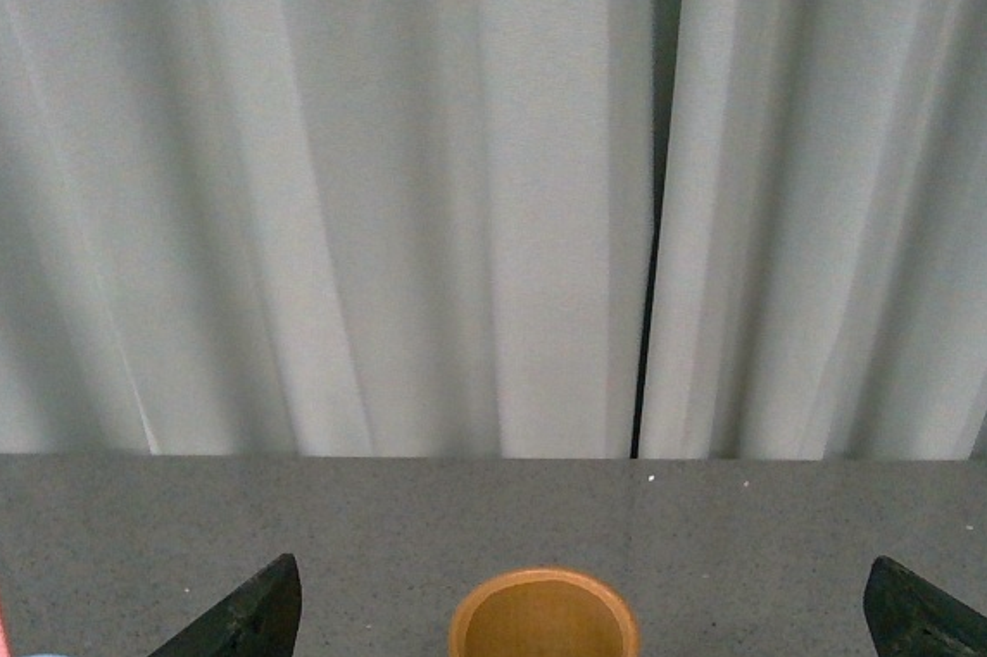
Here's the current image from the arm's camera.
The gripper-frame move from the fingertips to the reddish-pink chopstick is 23.0 centimetres left, 15.5 centimetres down and 13.3 centimetres forward.
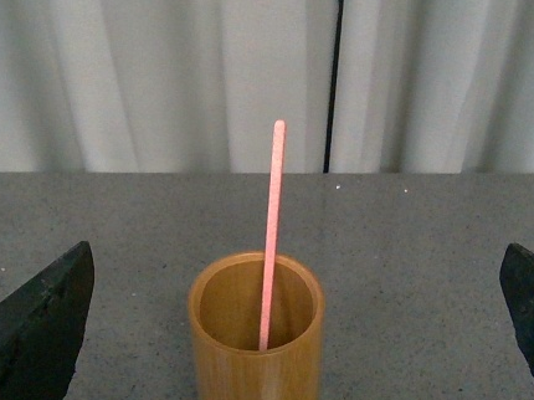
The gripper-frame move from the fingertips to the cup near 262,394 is 0.0 centimetres left, 18.4 centimetres down and 9.0 centimetres forward.
